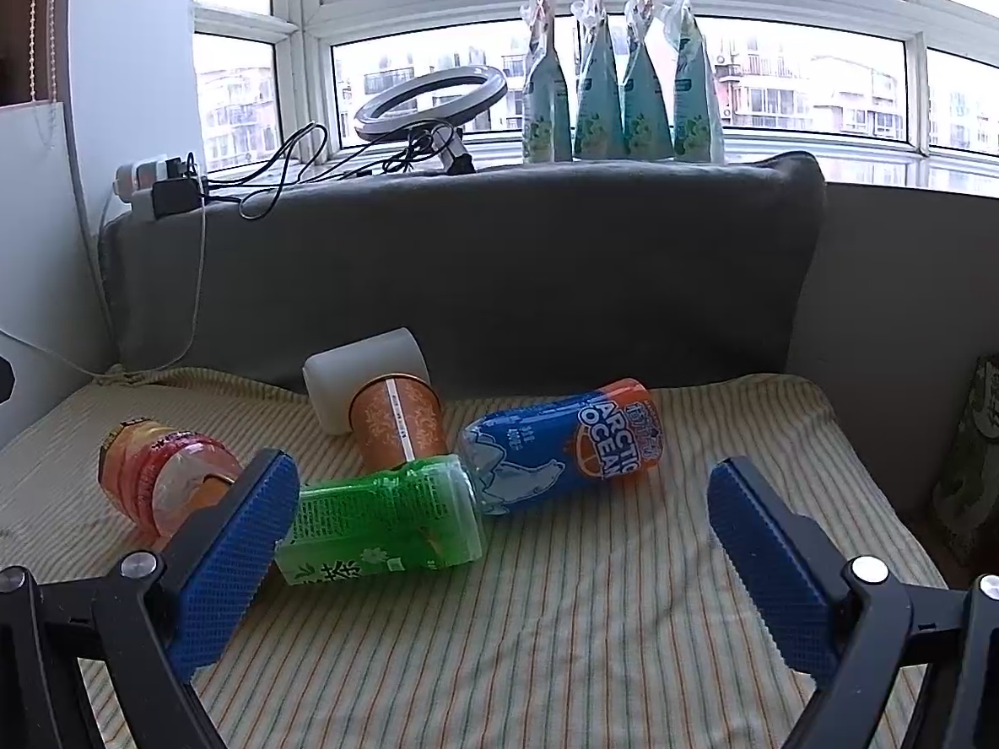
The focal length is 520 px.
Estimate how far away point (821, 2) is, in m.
0.916
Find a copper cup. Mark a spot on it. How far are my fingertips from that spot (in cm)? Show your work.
Where the fingertips would meet: at (504, 456), depth ≈ 12.9 cm
Copper cup: at (395, 413), depth ≈ 34.1 cm
Forward = object depth − fingertip depth = 34.1 − 12.9 = 21.2 cm
Right of the fingertips ≈ -7.2 cm
Down from the fingertips ≈ 3.1 cm
Distance = √(forward² + right² + down²) = √(21.2² + (-7.2)² + 3.1²) = 22.6 cm
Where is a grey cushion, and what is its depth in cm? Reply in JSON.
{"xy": [549, 277], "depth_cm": 47.0}
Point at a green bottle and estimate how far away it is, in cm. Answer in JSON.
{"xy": [409, 516], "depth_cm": 25.7}
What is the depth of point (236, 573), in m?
0.077
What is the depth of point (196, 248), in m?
0.510
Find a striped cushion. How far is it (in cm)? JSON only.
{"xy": [578, 699], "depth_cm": 19.0}
